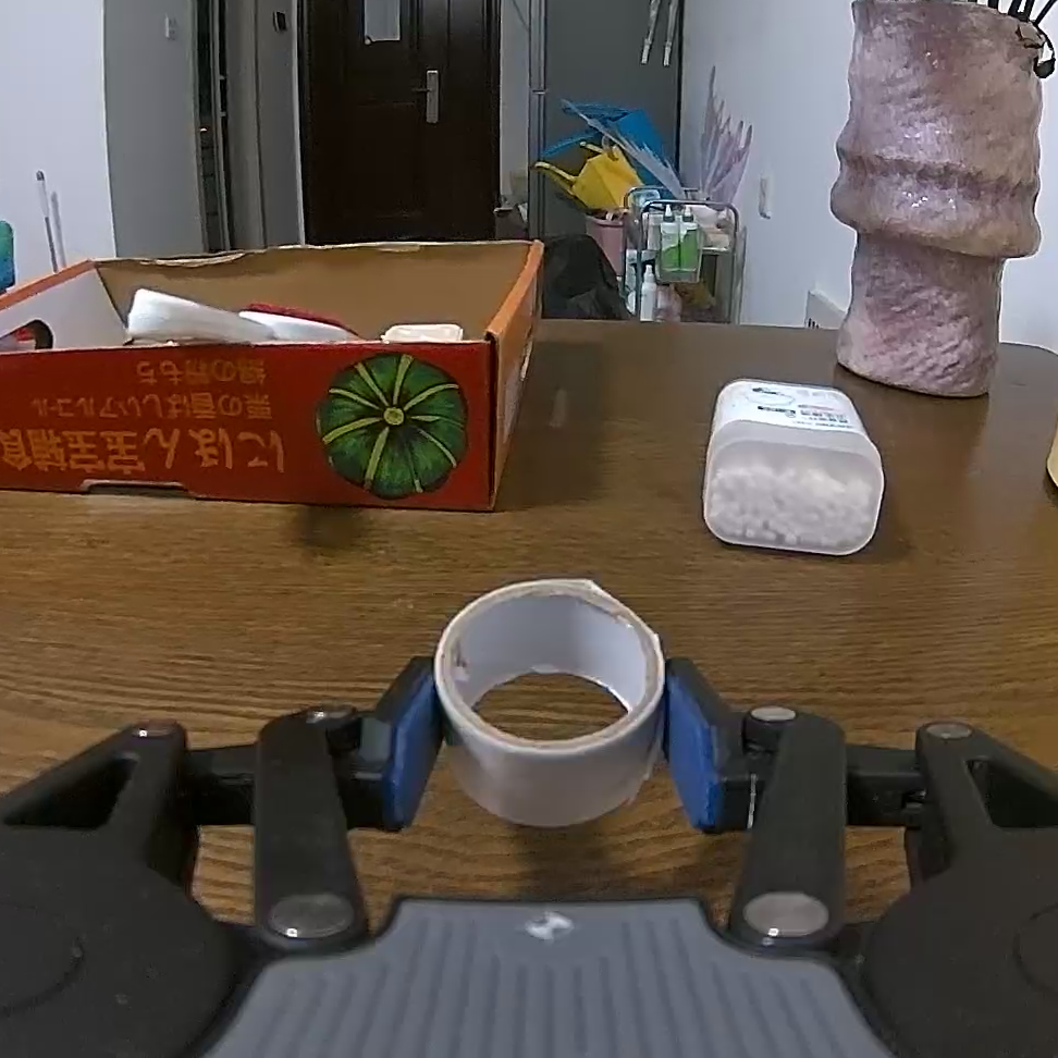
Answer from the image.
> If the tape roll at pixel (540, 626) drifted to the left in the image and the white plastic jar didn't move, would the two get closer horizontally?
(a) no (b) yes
a
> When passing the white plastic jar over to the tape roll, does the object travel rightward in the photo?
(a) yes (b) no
b
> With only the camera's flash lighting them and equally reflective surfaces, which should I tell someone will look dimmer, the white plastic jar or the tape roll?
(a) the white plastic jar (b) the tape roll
a
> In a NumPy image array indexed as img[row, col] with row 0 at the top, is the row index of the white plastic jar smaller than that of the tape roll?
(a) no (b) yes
b
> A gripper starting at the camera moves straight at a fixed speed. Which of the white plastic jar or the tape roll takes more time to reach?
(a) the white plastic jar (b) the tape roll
a
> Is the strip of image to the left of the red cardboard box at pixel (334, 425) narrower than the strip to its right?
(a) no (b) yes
b
